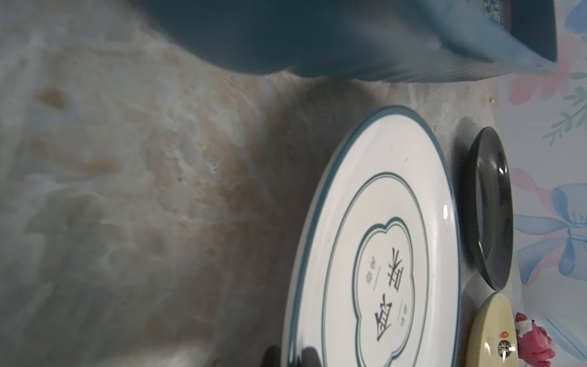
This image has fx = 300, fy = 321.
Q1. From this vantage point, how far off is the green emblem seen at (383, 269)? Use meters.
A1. 0.157 m

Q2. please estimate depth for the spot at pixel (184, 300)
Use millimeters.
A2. 90 mm

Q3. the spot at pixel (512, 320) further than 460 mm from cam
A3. nope

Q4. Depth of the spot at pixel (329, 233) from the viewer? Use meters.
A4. 0.116 m

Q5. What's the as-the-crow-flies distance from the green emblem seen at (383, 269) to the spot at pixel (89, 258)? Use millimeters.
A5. 131 mm

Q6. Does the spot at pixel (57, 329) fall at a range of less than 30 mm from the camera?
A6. nope

